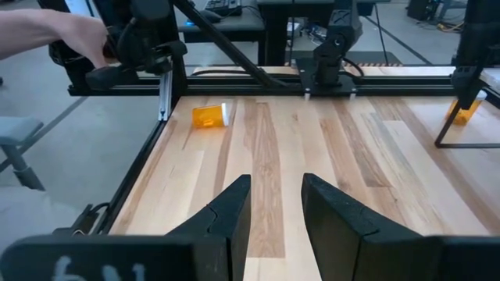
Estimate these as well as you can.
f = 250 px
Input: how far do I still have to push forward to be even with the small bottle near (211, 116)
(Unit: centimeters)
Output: Roughly 39.2 cm.
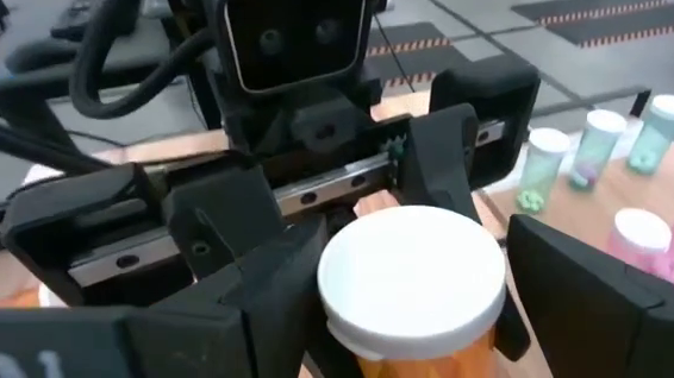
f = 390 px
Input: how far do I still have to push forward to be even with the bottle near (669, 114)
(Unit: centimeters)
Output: Roughly 18.4 cm.
